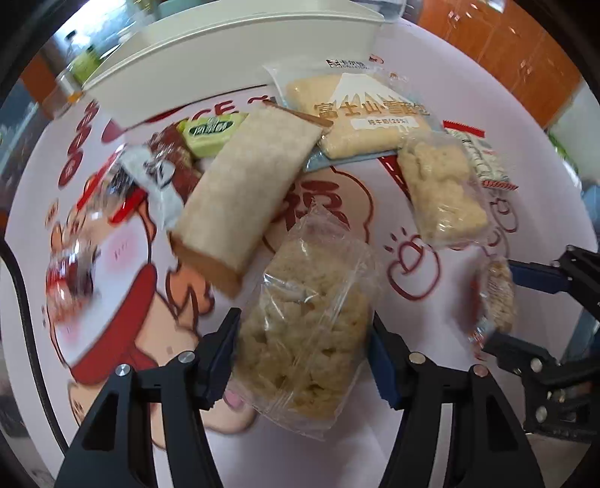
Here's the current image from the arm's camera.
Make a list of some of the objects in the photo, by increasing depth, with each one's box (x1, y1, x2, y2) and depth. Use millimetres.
1. brown white snack wrapper: [230, 205, 382, 438]; 91 mm
2. yellow bread package: [398, 133, 490, 247]; 122 mm
3. beige rectangular snack package: [171, 106, 323, 297]; 128 mm
4. brown white snack wrapper: [119, 145, 184, 229]; 131 mm
5. red clear snack wrapper: [77, 145, 147, 224]; 139 mm
6. yellow bread package: [268, 60, 441, 164]; 147 mm
7. green candy package: [177, 113, 248, 158]; 152 mm

